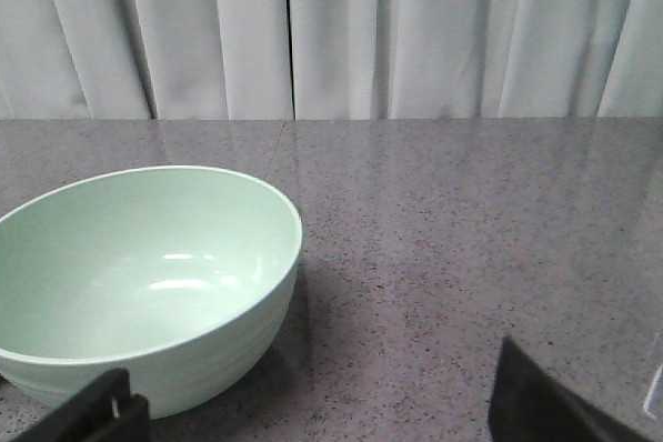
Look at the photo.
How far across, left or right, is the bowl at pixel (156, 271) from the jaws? left by 11.6 cm
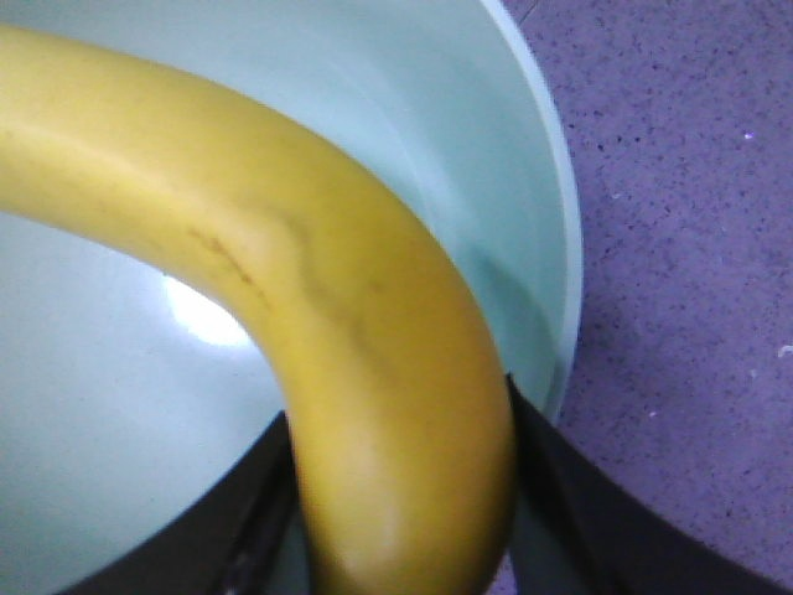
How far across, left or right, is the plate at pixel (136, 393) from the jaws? left by 9.2 cm
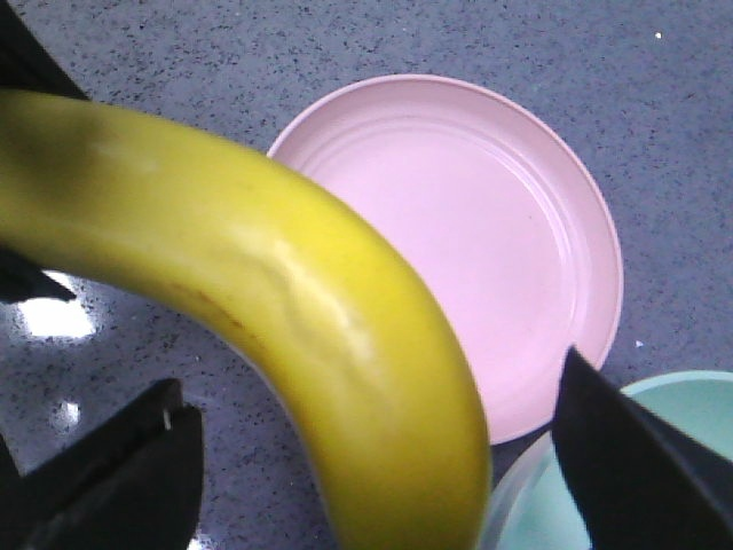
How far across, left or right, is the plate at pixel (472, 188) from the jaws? right by 5.8 cm
